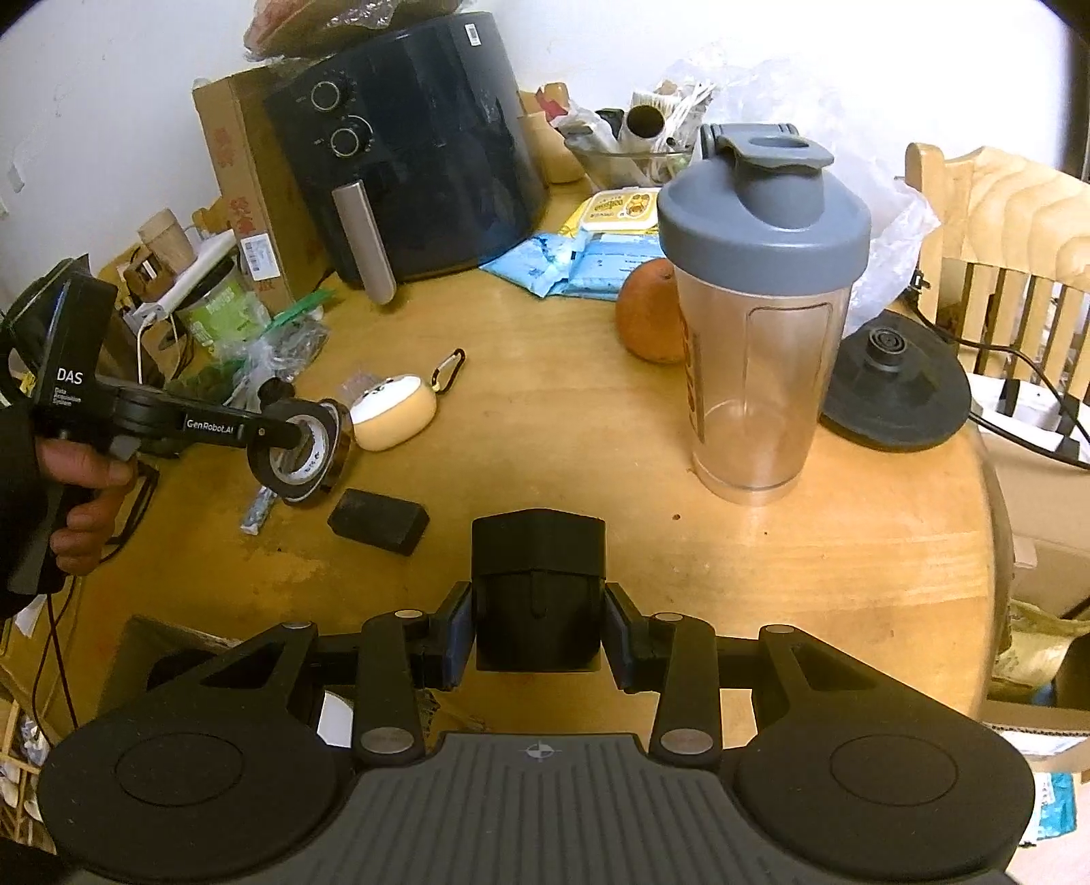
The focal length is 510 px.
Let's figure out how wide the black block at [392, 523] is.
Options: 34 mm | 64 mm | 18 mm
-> 34 mm
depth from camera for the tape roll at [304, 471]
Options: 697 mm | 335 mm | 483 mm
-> 335 mm
